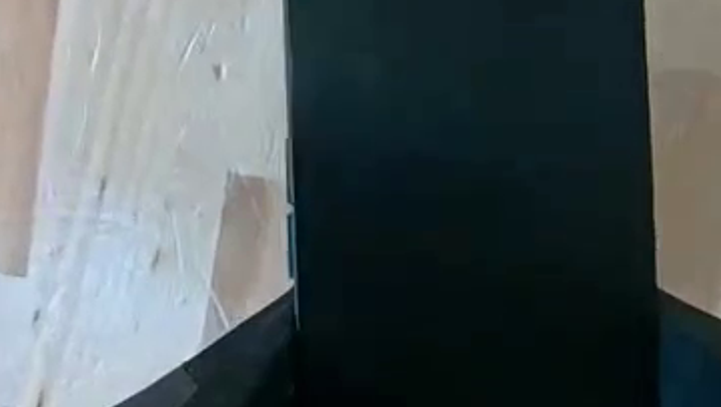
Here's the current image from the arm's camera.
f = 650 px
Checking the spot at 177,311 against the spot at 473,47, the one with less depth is the spot at 473,47.
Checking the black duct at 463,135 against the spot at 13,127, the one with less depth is the black duct at 463,135.
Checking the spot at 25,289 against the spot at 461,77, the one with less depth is the spot at 461,77.
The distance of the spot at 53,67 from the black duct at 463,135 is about 11.3 cm.
